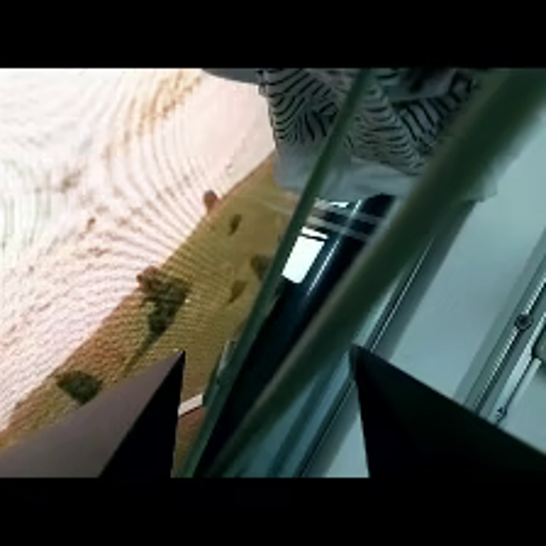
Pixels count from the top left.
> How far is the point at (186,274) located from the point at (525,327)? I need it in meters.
around 0.203 meters
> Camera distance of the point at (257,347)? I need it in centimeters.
around 29.4 centimeters
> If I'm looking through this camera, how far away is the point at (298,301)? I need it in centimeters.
around 29.5 centimeters
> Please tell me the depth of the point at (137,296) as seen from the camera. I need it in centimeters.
around 26.4 centimeters
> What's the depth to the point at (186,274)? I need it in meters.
around 0.271 meters
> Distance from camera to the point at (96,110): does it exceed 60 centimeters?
nope
